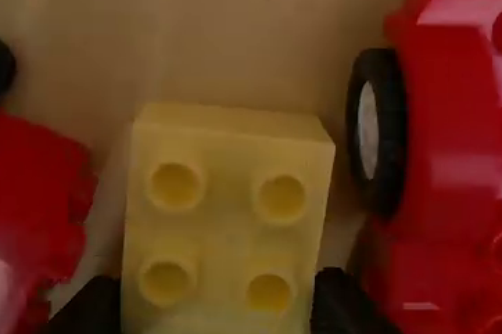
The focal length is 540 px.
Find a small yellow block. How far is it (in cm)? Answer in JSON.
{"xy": [229, 185], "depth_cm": 8.5}
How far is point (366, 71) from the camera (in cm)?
8.3
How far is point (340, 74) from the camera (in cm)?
10.1
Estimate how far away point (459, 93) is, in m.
0.072
